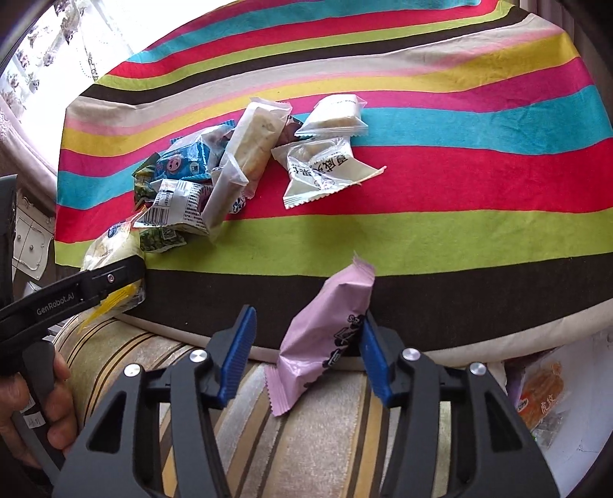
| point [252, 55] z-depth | 316 mm |
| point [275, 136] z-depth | 169 mm |
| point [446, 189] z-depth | 147 mm |
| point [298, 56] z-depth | 295 mm |
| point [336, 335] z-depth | 100 mm |
